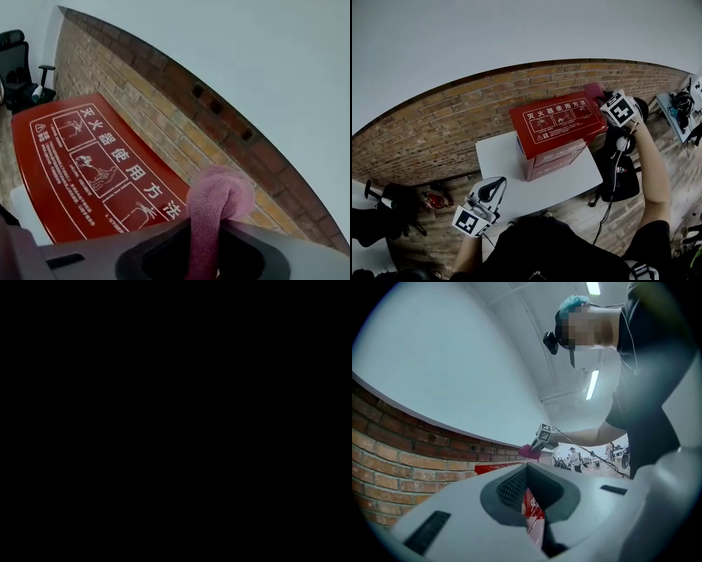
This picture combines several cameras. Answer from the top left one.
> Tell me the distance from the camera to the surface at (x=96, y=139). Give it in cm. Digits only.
20.7
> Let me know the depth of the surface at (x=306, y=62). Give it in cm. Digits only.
12.2
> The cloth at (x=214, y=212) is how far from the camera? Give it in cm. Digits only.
7.8
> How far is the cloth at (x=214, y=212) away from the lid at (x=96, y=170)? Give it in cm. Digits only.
16.5
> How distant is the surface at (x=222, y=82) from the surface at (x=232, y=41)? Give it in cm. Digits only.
7.4
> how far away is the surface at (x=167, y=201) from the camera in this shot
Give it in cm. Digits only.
18.0
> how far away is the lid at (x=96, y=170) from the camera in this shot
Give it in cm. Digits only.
17.2
